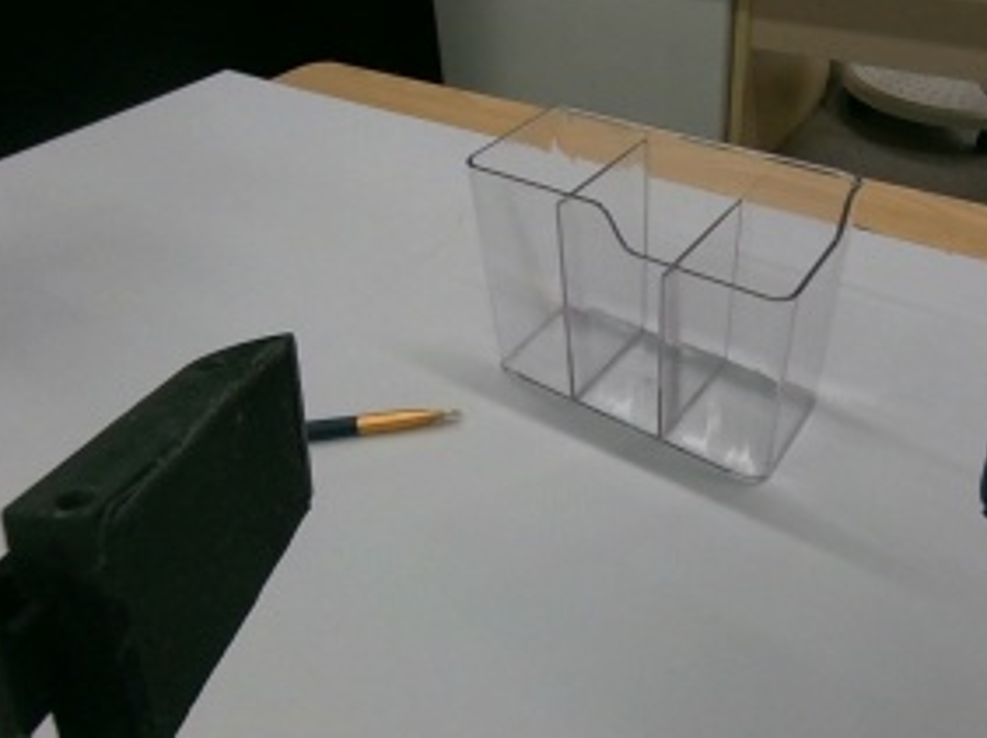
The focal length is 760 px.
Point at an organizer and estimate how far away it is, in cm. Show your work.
Location: (663, 239)
Edge pixels: (611, 415), (675, 139)
Span in pixels = sqrt((675 - 611)^2 + (415 - 139)^2) = 283 px
Real span: about 10.9 cm
Depth = focal length * real span / span in pixels = 760 * 10.9 / 283 = 29.3 cm
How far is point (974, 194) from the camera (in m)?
1.59
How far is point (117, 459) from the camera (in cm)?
6.3
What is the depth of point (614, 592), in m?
0.25
